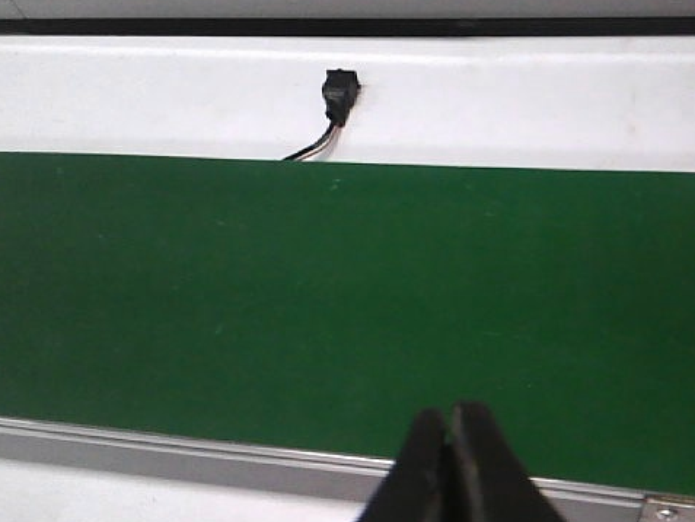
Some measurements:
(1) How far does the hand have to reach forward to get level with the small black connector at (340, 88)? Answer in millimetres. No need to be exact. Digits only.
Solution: 390
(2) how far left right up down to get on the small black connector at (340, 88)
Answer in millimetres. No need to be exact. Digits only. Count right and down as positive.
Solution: -75, -15
